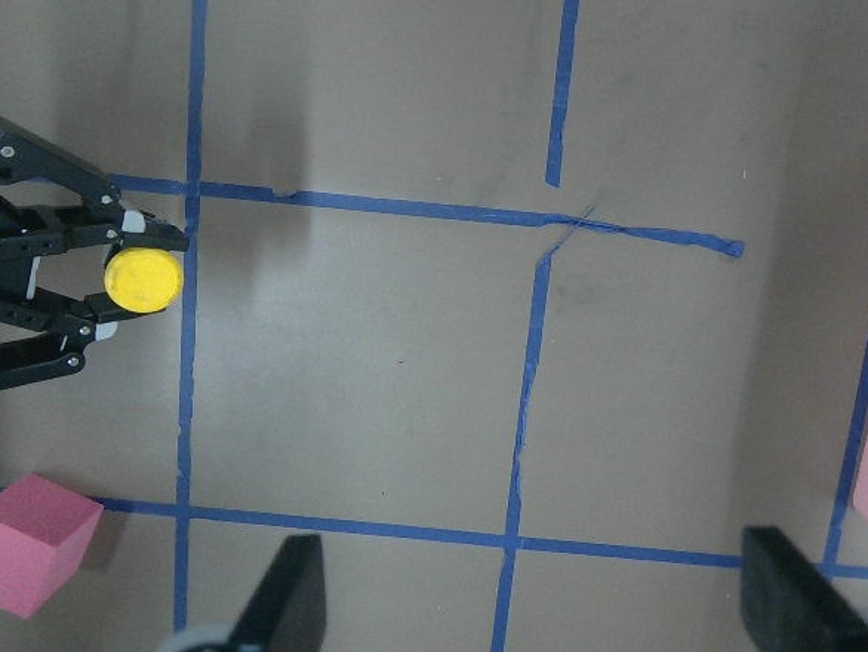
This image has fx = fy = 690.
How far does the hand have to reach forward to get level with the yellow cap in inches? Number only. 8.2
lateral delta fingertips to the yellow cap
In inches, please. left by 7.5
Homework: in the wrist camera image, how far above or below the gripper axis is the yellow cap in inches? up by 1.9
